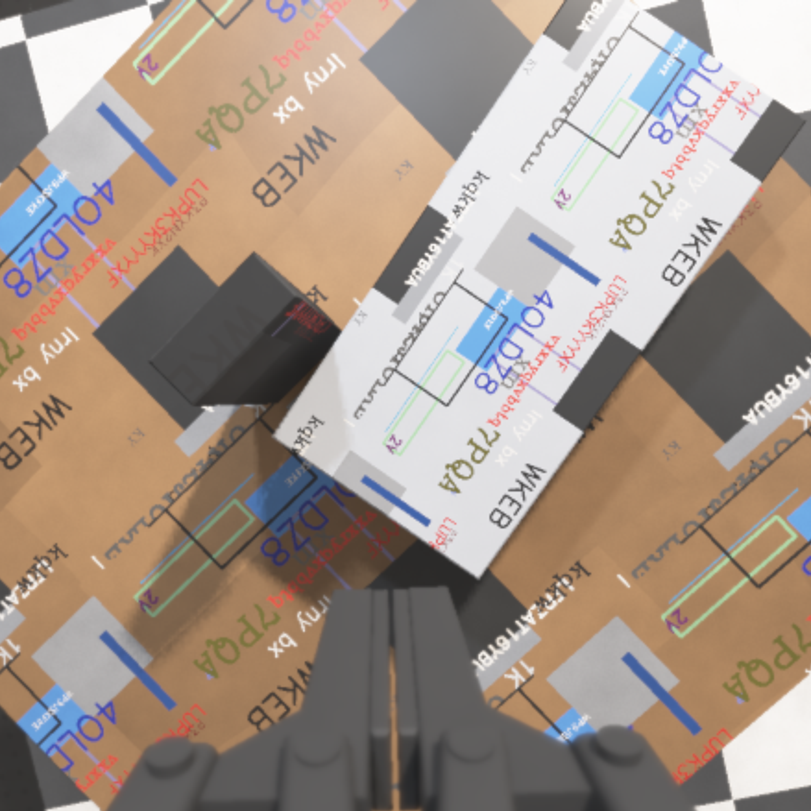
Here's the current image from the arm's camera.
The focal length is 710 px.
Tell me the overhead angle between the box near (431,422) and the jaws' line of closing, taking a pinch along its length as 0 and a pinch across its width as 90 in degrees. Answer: 54
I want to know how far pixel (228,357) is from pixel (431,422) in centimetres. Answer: 8.6
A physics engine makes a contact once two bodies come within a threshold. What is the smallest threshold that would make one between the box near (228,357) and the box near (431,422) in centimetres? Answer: 0.6
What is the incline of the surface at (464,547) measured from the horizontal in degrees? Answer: 0
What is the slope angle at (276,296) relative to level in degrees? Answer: 1
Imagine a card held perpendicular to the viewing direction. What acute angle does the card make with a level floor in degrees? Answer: 2
